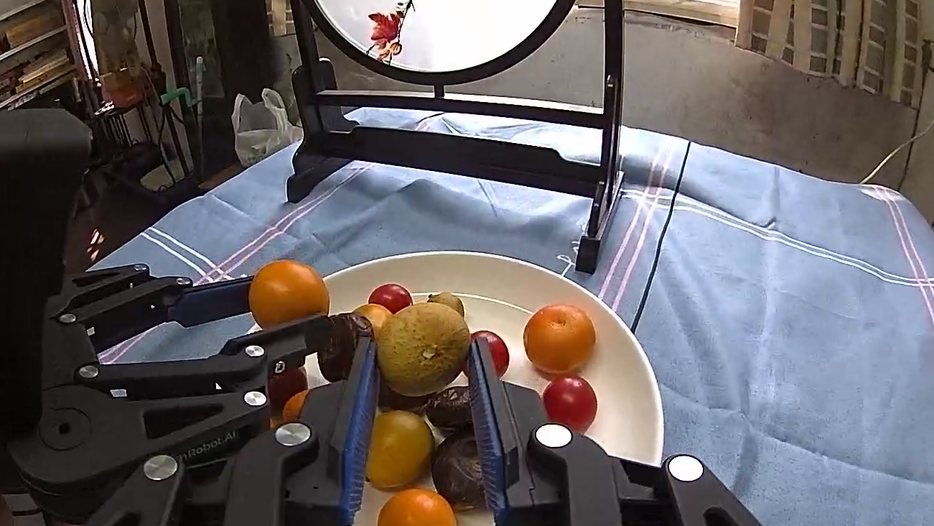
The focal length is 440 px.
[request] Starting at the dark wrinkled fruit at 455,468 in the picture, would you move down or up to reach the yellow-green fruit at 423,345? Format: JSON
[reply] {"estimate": "up"}
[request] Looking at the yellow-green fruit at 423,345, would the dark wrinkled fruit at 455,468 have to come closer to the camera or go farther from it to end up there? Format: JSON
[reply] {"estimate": "closer"}
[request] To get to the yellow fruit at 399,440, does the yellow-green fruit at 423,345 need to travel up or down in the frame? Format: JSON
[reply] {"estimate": "down"}
